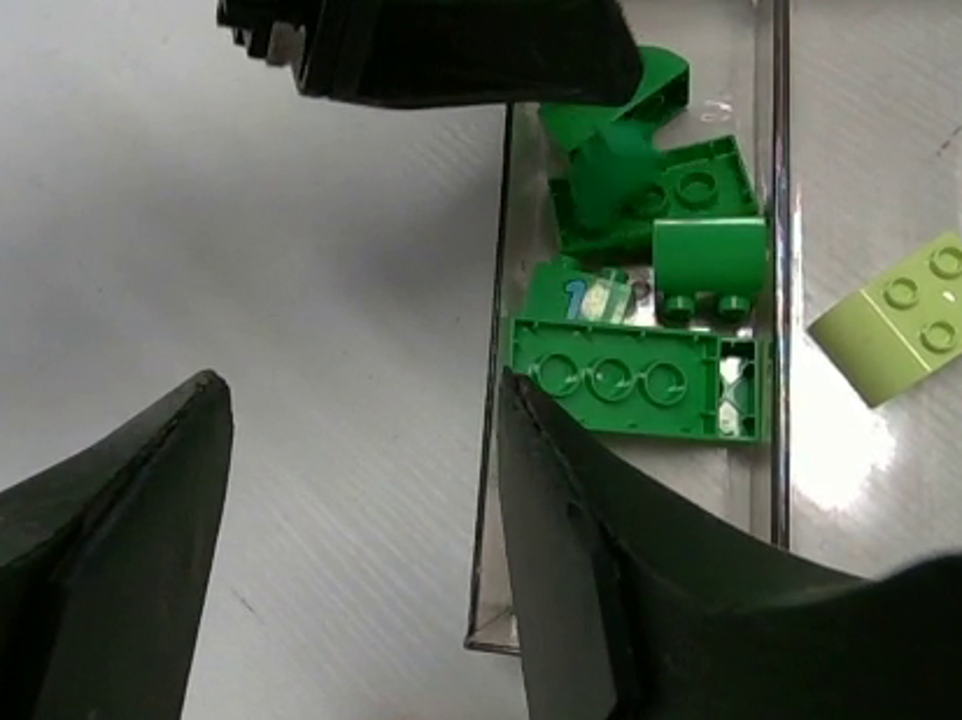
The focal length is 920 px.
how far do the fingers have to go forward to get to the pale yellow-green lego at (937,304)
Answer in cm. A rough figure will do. 9
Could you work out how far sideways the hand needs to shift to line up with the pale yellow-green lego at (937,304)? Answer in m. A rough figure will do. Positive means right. 0.16
